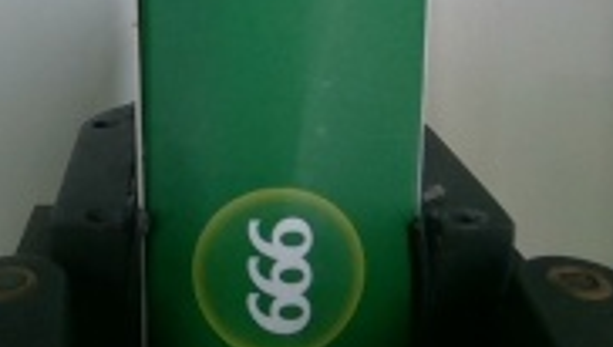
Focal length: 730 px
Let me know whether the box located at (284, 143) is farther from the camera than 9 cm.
Nope.
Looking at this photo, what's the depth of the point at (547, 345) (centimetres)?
7.1 cm.
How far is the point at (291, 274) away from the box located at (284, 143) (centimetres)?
1.4 cm.
